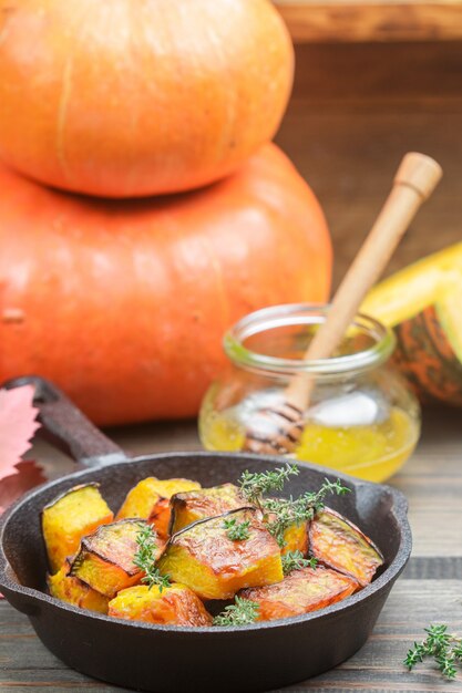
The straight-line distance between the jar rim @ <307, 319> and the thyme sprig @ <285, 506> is 20.3 cm.
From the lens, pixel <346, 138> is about 99.6 cm away.
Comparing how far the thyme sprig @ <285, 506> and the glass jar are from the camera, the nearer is the thyme sprig.
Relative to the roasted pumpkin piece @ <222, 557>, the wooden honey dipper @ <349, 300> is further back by 18.0 cm.
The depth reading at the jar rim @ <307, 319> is 80.4 cm.
